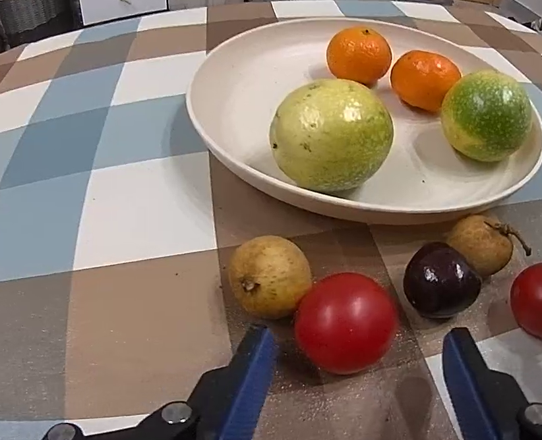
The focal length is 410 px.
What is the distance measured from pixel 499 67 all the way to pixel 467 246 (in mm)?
237

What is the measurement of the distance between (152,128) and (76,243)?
8.5 centimetres

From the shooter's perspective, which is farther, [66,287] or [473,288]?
[66,287]

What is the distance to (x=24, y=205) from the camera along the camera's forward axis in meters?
0.187

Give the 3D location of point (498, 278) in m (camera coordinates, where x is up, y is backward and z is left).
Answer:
(-0.025, -0.150, -0.094)

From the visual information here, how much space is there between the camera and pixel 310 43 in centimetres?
26.8

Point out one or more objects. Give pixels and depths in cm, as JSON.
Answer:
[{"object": "red smooth cherry tomato", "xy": [346, 323], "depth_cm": 11.2}, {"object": "checked tablecloth", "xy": [39, 213], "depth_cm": 18.3}]

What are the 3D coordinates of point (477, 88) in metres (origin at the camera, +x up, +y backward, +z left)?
(0.064, -0.166, -0.094)

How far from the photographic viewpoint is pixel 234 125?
214 mm

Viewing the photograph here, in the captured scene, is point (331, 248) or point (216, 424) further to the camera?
point (331, 248)

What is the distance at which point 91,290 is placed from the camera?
0.153 metres

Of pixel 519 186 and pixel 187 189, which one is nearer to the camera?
pixel 519 186

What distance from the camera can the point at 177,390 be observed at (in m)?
0.126

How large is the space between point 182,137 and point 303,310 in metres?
0.135

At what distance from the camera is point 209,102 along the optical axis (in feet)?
0.688

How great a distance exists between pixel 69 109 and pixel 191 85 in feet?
0.357

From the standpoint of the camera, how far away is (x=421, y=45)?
0.259 meters

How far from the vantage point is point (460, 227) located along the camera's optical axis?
142 millimetres
